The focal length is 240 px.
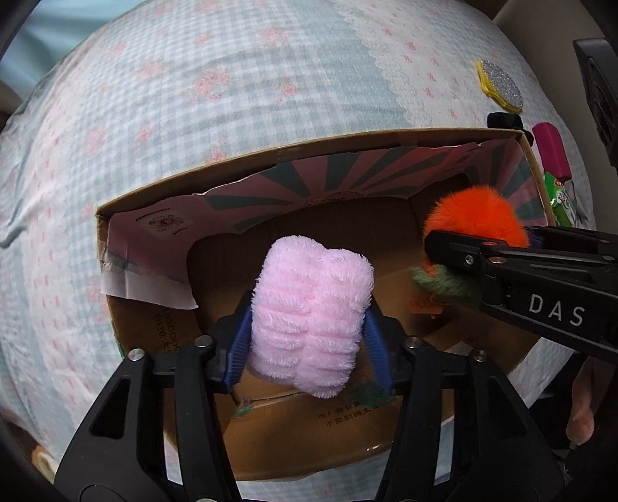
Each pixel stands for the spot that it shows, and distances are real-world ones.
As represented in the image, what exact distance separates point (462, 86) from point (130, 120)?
17.41 inches

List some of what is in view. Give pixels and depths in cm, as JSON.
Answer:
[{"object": "open cardboard box", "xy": [309, 145], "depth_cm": 10.7}, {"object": "pink plush roll", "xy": [311, 309], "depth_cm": 9.4}]

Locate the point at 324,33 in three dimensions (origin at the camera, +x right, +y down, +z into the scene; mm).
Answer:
(19, -266, 229)

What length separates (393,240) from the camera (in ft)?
0.661

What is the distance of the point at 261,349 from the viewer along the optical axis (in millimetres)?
91

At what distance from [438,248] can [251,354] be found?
10.2cm

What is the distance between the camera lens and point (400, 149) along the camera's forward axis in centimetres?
12.4

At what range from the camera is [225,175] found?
108 millimetres

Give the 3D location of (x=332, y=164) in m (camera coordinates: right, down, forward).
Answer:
(0.012, -0.039, 0.126)

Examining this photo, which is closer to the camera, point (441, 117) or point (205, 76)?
point (205, 76)

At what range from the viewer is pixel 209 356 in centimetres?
6.9

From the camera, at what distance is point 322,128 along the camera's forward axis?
213mm

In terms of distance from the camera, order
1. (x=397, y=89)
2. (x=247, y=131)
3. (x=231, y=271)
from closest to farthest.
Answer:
(x=231, y=271) → (x=247, y=131) → (x=397, y=89)

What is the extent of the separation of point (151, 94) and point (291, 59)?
175 millimetres

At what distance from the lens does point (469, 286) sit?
102mm

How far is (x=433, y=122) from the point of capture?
227 millimetres

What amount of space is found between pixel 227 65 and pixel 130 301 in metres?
0.259

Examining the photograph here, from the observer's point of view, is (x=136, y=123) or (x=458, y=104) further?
(x=458, y=104)
